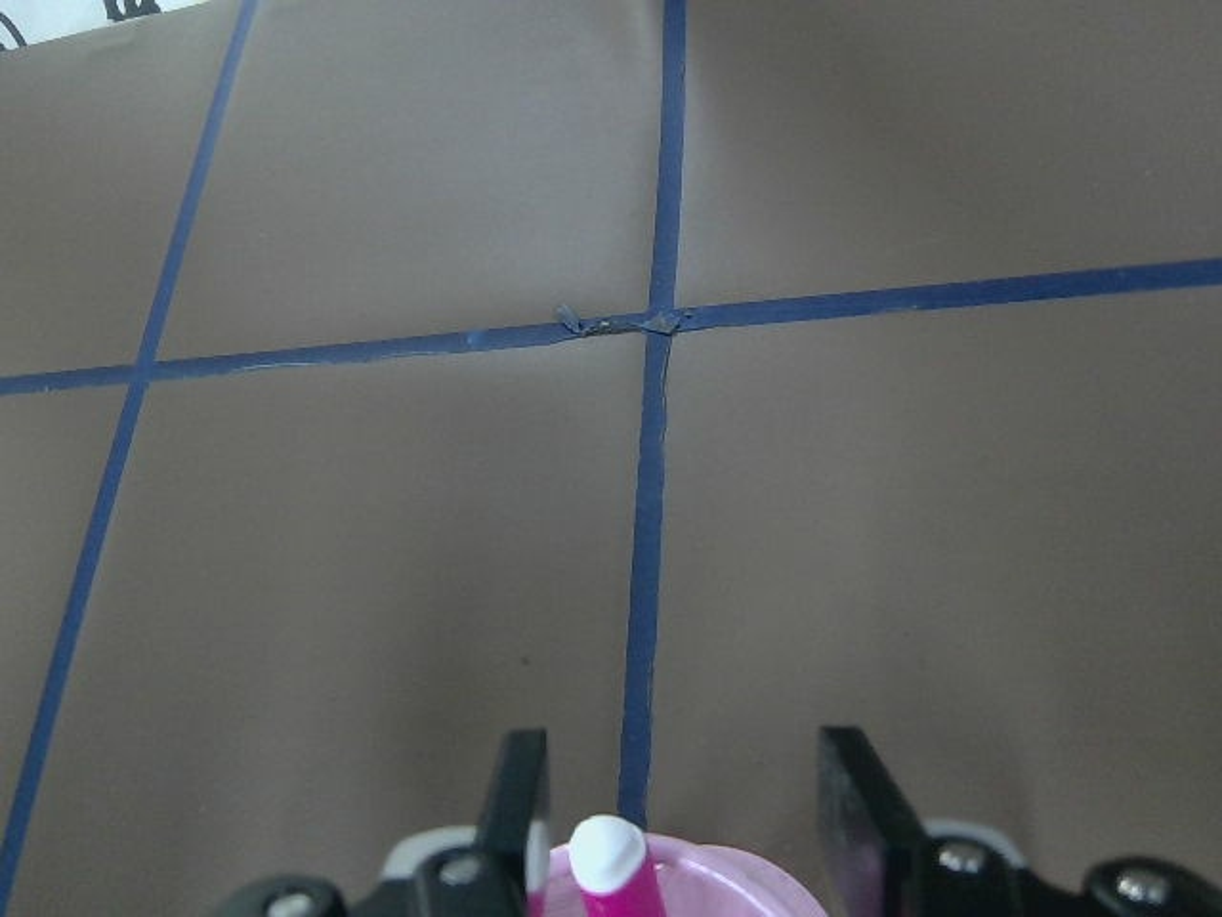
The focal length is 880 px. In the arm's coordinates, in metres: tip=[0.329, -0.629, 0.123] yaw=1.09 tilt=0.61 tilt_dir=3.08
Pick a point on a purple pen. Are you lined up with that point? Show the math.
Purple pen: at (608, 851)
Where the gripper would land if it went straight down: (772, 824)
Gap right in the picture: about -0.020 m
Gap up in the picture: about -0.010 m
Picture right, in the arm's axes = (cos(yaw), sin(yaw)) = (cos(1.09), sin(1.09)) = (0.462, 0.887)
Picture up, in the arm's axes = (-sin(yaw), cos(yaw)) = (-0.887, 0.462)
Move = gap right * picture right + gap up * picture up = -0.020 * (0.462, 0.887) + (-0.010) * (-0.887, 0.462) = (0.000, -0.022) m
Target = tip + move = (0.329, -0.629) + (0.000, -0.022) = (0.329, -0.651) m
Distance to move = sqrt(0.000^2 + (-0.022)^2) = 0.022 m
Lined up (within 0.02 m)? 0.022 >= 0.02, so no
